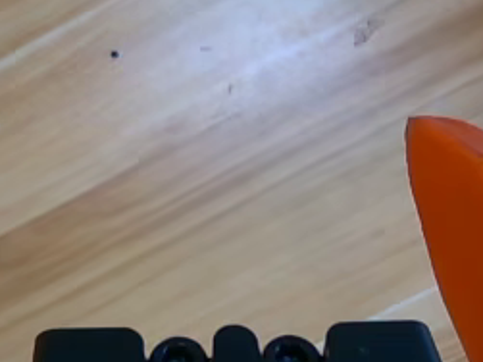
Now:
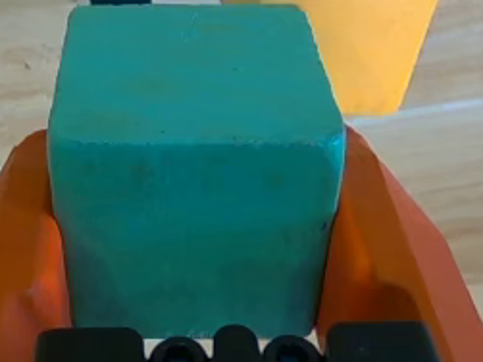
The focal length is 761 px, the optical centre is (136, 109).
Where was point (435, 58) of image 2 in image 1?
out of view
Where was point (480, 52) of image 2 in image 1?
out of view
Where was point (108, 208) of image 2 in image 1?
out of view
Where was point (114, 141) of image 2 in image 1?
out of view
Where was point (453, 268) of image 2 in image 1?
on the gripper
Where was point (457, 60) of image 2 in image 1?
out of view
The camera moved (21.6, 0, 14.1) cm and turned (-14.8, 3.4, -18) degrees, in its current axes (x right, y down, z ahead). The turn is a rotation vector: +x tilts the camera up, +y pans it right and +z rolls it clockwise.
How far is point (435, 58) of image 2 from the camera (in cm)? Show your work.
Same point in image 1: out of view, so can't triangulate
Estimated depth ≈ 25.6 cm
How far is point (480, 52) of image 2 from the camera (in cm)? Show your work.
Same point in image 1: out of view, so can't triangulate
Estimated depth ≈ 25.5 cm
